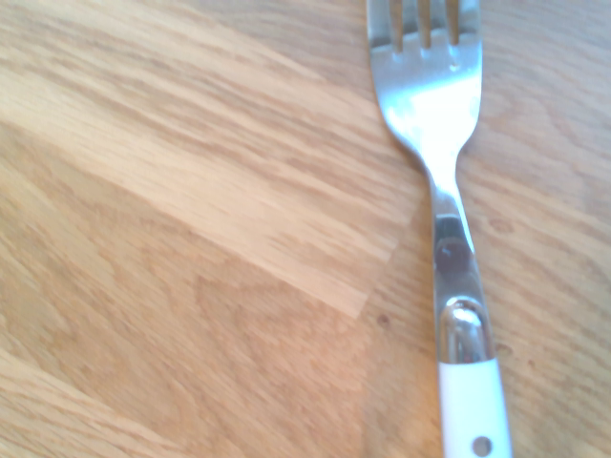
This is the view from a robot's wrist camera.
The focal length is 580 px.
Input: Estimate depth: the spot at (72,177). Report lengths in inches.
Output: 6.0 in
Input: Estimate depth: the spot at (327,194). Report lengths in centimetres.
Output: 14.8 cm
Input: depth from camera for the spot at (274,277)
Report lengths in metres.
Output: 0.150 m
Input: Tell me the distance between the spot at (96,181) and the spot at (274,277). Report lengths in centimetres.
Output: 5.2 cm
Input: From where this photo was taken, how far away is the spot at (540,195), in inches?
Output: 5.7 in
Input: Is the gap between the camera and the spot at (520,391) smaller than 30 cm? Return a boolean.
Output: true
